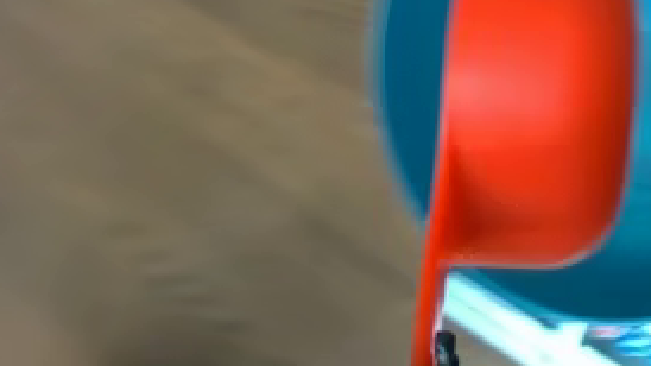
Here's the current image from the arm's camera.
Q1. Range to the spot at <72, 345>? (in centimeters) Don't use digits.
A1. Sixty-four centimetres

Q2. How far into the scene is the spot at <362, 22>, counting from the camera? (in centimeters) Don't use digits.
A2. Forty-two centimetres

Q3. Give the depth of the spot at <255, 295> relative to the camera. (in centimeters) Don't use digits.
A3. Forty-nine centimetres

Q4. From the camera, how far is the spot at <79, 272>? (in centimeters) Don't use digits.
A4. Sixty-three centimetres

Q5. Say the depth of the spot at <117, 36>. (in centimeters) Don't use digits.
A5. Fifty-eight centimetres

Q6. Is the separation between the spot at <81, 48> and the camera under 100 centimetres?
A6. Yes

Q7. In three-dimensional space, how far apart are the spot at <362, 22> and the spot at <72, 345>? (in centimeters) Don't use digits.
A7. Thirty-seven centimetres

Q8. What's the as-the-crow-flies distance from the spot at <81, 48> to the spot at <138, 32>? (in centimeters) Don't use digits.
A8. Seven centimetres

